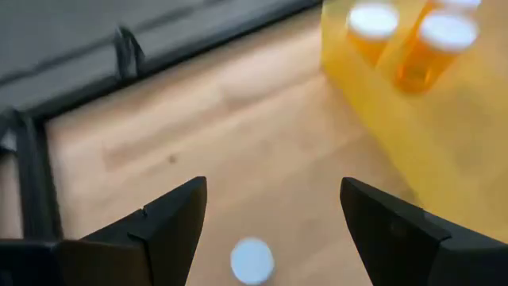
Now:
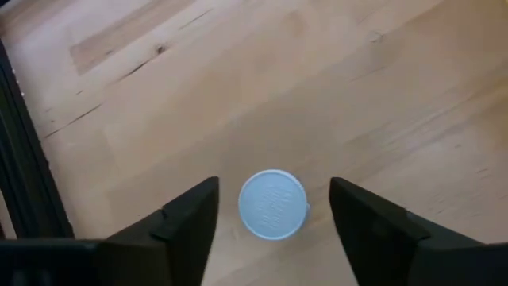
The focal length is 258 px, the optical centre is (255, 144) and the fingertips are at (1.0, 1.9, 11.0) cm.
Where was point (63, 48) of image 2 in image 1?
[96, 156]
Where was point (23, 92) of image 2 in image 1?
[56, 183]
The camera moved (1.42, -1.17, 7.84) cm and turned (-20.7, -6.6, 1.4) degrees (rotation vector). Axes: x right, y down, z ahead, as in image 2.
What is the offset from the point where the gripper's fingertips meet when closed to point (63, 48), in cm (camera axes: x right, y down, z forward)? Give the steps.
Same point in image 1: (96, 156)
Lens distortion: small
Without the rotation = (96, 156) rotated by (20.7, 6.6, -1.4) degrees = (128, 66)
Parallax in x = 128 - 63 = 65 px
Pixels from centre = 128 - 255 = -127 px
Depth = (focal length * move right - pixels from centre * move ahead) / parallax = (258 * 1.42 - (-127) * 7.84) / 65 = (366.36 - (-995.68)) / 65 = 1362.04 / 65 = 21.0 cm
Right of the camera: about -16.0 cm
Down from the camera: about -7.9 cm
From the fingertips = (right, down, depth) - fingertips = (-16.0, -7.9, 21.0) - (1.0, 1.9, 11.0) = (-17.0, -9.8, 10.0) cm
Between the fingers? no
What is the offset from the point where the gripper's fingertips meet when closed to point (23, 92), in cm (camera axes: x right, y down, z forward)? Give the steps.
Same point in image 1: (56, 183)
Lens distortion: small
Without the rotation = (56, 183) rotated by (20.7, 6.6, -1.4) degrees = (98, 93)
Parallax in x = 98 - 23 = 75 px
Pixels from centre = 98 - 255 = -157 px
Depth = (focal length * move right - pixels from centre * move ahead) / parallax = (258 * 1.42 - (-157) * 7.84) / 75 = (366.36 - (-1230.88)) / 75 = 1597.24 / 75 = 21.3 cm
Right of the camera: about -19.5 cm
Down from the camera: about -4.4 cm
From the fingertips = (right, down, depth) - fingertips = (-19.5, -4.4, 21.3) - (1.0, 1.9, 11.0) = (-20.5, -6.3, 10.3) cm
Between the fingers? no
